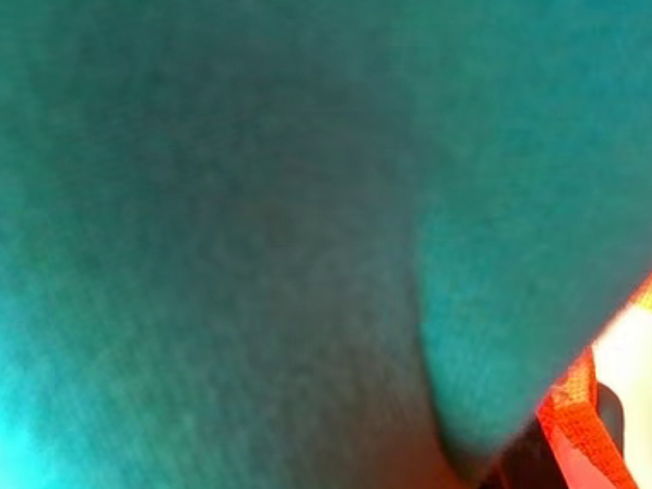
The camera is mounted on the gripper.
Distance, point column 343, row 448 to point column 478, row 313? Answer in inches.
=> about 0.6 in
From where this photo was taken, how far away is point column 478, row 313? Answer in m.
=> about 0.060 m
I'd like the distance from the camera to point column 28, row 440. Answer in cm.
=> about 5.1 cm
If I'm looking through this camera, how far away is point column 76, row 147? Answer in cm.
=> about 4.9 cm
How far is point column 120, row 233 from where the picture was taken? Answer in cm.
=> about 5.0 cm
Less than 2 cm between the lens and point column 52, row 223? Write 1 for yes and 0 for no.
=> 0
